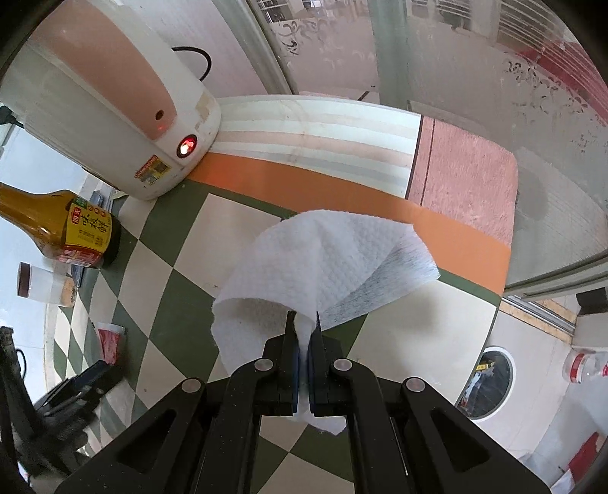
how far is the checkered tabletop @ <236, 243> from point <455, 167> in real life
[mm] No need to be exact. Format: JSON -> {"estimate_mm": 170}
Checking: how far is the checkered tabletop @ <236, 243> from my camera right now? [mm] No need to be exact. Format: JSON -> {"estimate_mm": 173}
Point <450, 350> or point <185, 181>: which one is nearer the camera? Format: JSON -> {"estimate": "point <450, 350>"}
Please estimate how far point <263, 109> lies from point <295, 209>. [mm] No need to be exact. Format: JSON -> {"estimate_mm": 131}
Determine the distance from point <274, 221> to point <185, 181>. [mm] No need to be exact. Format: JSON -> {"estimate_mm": 121}
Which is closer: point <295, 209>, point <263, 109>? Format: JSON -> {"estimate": "point <295, 209>"}
